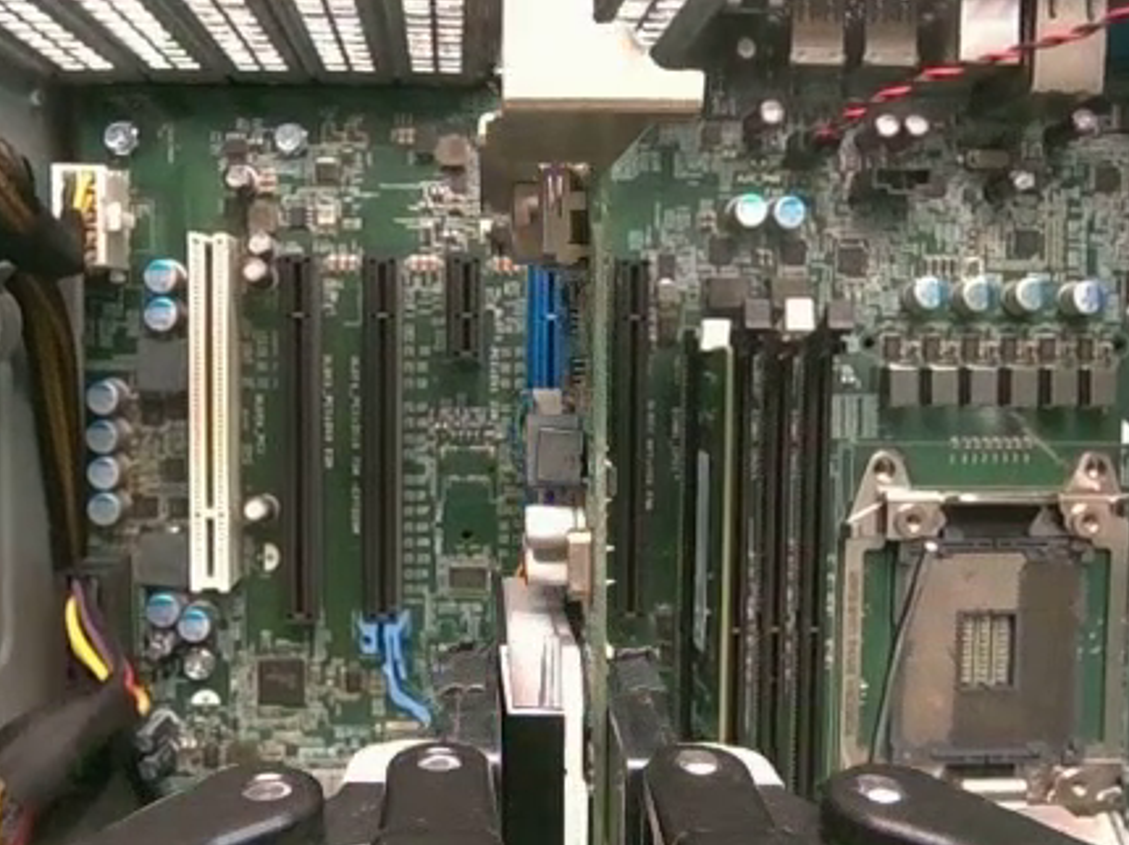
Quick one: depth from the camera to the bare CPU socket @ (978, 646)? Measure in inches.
10.5

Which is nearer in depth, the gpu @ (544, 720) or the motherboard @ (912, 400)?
gpu

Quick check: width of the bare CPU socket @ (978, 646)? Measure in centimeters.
4.6

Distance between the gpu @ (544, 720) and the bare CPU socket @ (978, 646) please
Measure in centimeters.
18.2

